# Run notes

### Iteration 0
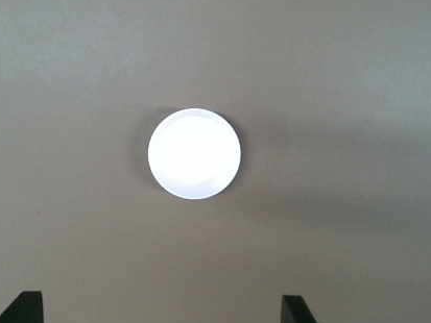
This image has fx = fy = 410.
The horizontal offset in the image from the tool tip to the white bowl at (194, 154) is 1.9 centimeters right.

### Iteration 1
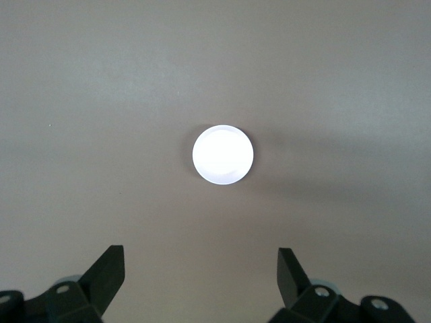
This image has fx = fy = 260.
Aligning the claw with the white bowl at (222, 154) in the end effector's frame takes 2.0 centimeters right and 4.9 centimeters up.
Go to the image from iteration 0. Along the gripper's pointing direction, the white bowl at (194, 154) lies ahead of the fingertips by 40.4 centimeters.
